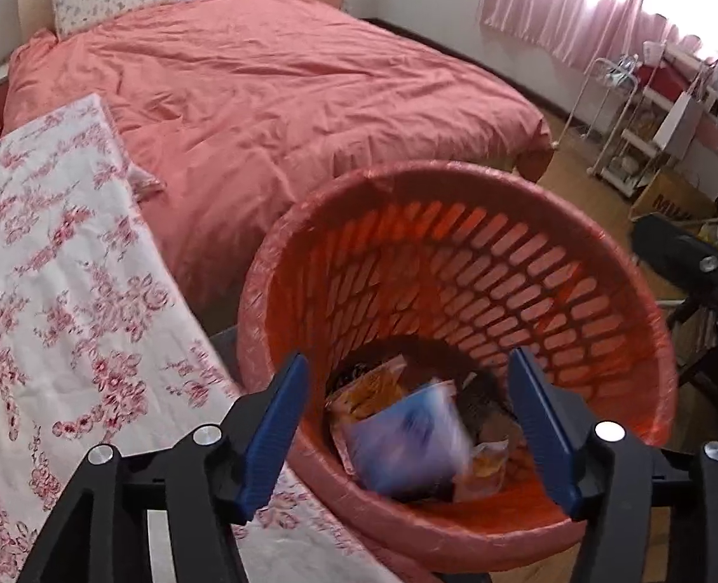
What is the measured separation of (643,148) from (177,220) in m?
1.871

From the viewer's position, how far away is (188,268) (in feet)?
1.832

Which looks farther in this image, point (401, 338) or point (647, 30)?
point (647, 30)

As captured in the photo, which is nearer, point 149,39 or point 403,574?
point 403,574

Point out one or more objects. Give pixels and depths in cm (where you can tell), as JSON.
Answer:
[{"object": "blue tissue pack", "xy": [405, 442]}, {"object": "floral tablecloth", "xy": [62, 289]}, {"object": "orange slotted basket", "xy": [539, 251], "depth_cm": 31.0}, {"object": "salmon cover", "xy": [260, 79], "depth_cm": 90.2}]

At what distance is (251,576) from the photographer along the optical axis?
118mm

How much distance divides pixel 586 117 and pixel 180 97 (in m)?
2.114

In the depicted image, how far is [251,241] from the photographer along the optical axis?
613mm

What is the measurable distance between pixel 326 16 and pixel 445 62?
64.1cm

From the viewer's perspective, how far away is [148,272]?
197 millimetres

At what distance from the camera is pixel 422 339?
446 mm

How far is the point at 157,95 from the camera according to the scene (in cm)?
82.3

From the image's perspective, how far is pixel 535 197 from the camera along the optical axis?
285 mm

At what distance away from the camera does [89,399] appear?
5.91 inches

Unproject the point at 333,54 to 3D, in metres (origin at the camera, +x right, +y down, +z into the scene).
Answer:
(-0.098, -0.710, 1.035)

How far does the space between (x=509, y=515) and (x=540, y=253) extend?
8.73 inches

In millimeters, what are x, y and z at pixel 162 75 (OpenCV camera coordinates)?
(-594, -598, 908)

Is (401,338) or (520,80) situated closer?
(401,338)
